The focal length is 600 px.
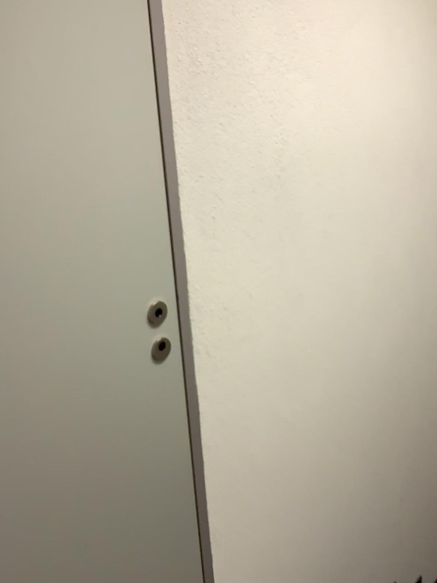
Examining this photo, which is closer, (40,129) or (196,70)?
(40,129)

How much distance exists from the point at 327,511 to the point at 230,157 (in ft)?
4.17

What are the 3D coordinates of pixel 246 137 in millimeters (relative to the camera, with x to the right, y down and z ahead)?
(67, -361, 1402)

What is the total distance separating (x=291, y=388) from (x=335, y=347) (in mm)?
241

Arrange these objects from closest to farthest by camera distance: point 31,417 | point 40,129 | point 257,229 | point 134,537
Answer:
1. point 40,129
2. point 31,417
3. point 134,537
4. point 257,229

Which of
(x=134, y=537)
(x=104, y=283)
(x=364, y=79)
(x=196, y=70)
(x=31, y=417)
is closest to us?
(x=31, y=417)

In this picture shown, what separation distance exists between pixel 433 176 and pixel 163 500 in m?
1.54

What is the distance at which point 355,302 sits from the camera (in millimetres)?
1914

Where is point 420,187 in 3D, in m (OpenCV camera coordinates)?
(0.73, -0.37, 2.14)

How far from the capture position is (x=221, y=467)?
1.55 meters

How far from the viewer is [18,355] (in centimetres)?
106

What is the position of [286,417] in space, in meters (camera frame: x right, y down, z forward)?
(0.19, 0.36, 1.72)

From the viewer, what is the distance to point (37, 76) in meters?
1.00

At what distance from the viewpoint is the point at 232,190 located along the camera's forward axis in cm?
140

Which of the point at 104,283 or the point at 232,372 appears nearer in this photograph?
the point at 104,283

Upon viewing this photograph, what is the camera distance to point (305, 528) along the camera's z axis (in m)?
1.91

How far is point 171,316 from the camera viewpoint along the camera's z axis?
132 centimetres

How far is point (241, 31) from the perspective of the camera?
133 cm

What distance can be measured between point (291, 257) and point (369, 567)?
1.44 metres

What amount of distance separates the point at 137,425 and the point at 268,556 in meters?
0.77

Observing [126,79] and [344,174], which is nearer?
[126,79]

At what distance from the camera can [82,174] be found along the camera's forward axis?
1095 mm

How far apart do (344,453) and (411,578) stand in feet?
3.75
